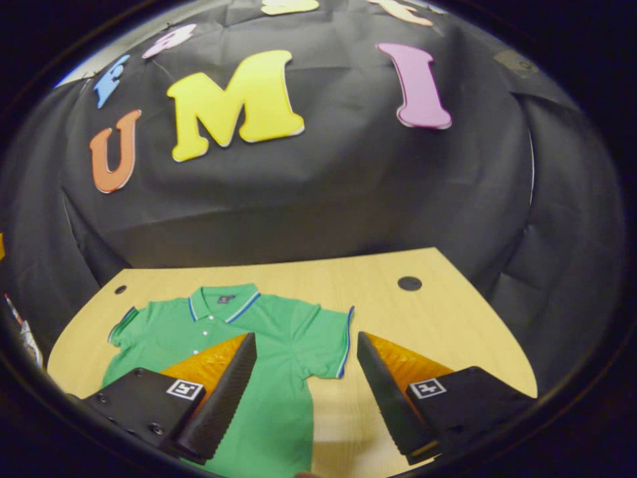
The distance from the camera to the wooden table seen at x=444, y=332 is 284 millimetres.
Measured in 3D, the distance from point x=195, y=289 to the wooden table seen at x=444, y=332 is 557 millimetres.
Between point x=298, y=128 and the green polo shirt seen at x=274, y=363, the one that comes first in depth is the green polo shirt seen at x=274, y=363.
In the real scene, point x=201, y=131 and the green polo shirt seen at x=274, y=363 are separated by 567 millimetres, point to point.
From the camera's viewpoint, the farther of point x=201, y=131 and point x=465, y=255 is point x=465, y=255.
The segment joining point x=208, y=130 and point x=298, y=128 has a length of 220 millimetres.
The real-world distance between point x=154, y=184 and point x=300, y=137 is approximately 421 millimetres.
